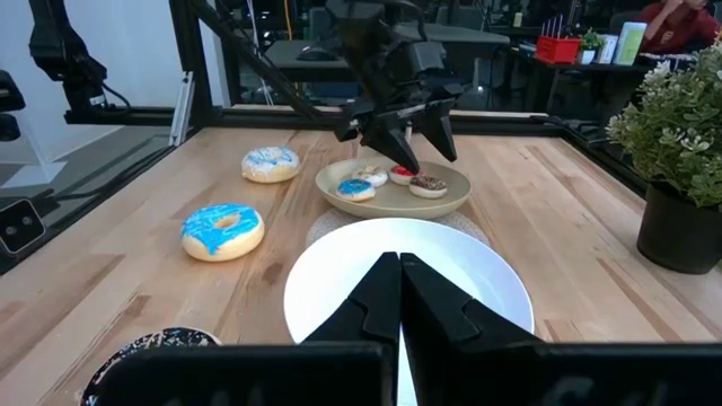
(1) If a level laser beam moves downward across the image from its top, which of the white donut near (269, 165) or the dark sprinkled donut near (176, 336) does it cross first?
Solution: the white donut
(2) After a left-right flip of the image, is the potted plant near (668, 130) to the right or left of the dark sprinkled donut near (176, 336)?
Solution: left
(3) Suppose the arm on whichever side of the frame is closer handles the potted plant near (668, 130). Is that the left-side arm?
Solution: no
(4) Which wording, farther from or closer to, turns 'the white donut near (269, 165) is ___ the lens than the dark sprinkled donut near (176, 336)' into a correct statement?
Solution: farther from
(5) To drag a selection box from the center of the potted plant near (668, 130) to the center of the dark sprinkled donut near (176, 336) in top-origin pixel coordinates, would the y displacement be negative or positive?
Solution: positive
